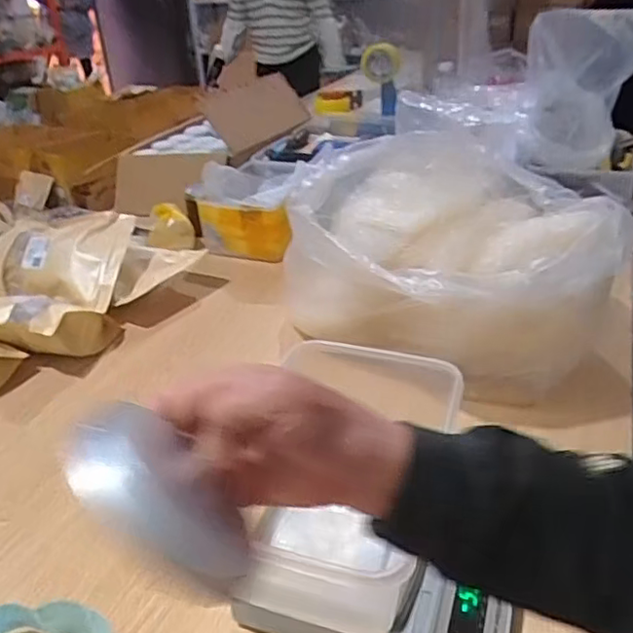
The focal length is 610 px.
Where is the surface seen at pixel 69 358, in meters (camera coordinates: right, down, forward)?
(-0.382, 0.065, 0.948)

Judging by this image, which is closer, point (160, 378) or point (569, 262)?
point (569, 262)

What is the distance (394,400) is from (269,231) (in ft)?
1.556

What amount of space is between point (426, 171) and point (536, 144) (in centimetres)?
50.1

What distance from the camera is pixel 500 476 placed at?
30.7 cm

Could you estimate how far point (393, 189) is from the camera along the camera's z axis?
2.876 feet

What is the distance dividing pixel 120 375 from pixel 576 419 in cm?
64.8

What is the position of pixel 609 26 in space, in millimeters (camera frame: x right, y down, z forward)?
(549, -544, 1128)

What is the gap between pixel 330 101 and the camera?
7.018 feet

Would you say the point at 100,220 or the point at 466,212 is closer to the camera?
the point at 466,212

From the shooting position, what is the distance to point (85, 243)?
1062 mm

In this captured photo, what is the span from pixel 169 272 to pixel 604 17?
0.925 meters

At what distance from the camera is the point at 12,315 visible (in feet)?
3.009

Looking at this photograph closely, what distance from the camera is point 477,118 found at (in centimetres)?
115.9

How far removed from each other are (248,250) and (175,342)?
307mm

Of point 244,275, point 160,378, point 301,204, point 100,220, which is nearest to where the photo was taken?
point 301,204

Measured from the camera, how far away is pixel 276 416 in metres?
0.282

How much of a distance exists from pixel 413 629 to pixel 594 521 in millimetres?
275

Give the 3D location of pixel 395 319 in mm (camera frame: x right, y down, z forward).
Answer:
(109, 5, 836)

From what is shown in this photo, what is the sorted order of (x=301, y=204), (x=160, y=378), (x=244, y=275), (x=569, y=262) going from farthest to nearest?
1. (x=244, y=275)
2. (x=160, y=378)
3. (x=301, y=204)
4. (x=569, y=262)

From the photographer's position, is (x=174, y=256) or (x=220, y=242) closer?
(x=174, y=256)

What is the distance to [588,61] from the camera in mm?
1197

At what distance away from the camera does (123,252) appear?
109.4 cm
